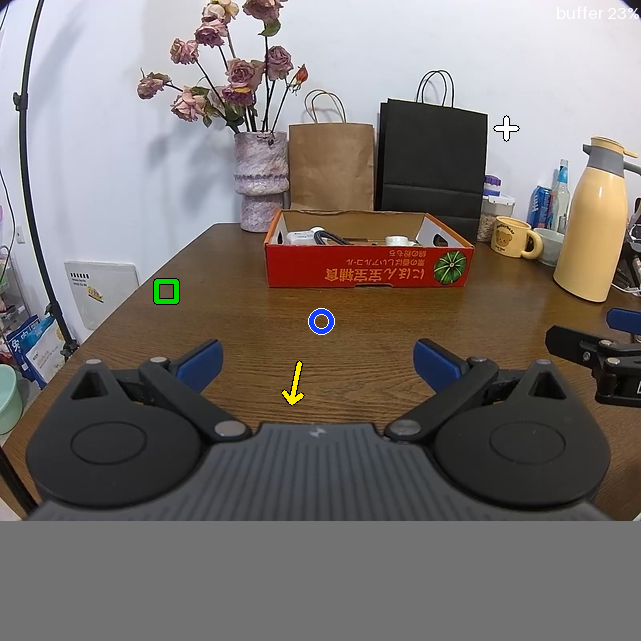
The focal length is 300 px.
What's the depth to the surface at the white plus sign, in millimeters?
661 millimetres
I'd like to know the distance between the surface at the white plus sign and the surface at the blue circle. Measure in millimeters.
761 millimetres
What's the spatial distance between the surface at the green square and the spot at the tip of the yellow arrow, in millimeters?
299 millimetres
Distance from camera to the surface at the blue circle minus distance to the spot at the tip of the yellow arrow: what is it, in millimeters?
125 millimetres
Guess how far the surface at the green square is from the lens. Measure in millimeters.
436 millimetres
